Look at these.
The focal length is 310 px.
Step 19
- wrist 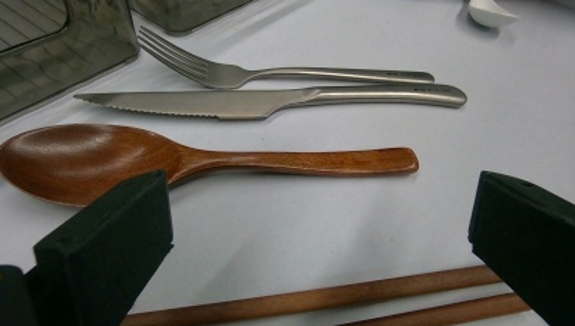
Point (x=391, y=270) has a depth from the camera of 5.1 inches.
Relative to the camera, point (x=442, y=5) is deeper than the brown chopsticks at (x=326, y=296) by 7.4 inches.
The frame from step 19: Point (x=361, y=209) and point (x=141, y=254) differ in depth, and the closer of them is point (x=141, y=254).
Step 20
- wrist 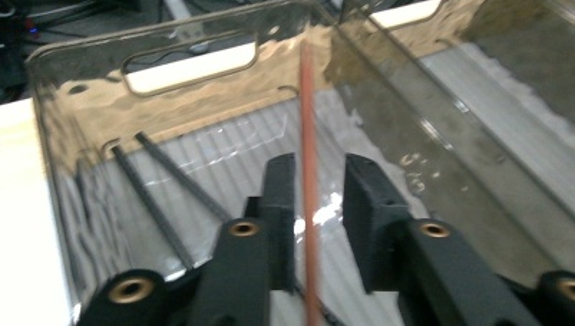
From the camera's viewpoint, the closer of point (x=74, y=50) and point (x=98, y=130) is point (x=74, y=50).
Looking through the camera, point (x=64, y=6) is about 50.8 inches away.
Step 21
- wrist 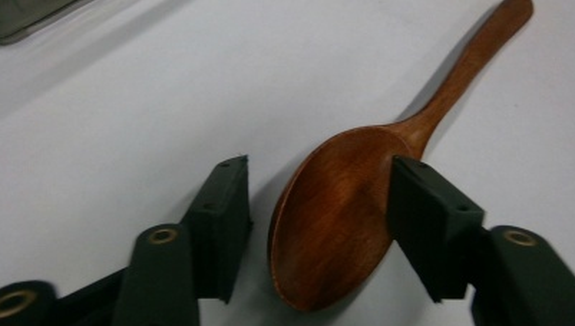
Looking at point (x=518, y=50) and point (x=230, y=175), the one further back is point (x=518, y=50).
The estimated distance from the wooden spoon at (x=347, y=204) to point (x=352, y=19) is 3.9 inches.
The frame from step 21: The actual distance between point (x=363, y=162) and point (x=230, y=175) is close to 1.6 inches.
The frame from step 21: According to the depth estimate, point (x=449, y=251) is 2.7 inches from the camera.
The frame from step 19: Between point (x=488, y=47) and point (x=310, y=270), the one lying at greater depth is point (x=488, y=47).
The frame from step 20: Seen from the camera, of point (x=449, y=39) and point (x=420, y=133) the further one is point (x=449, y=39).
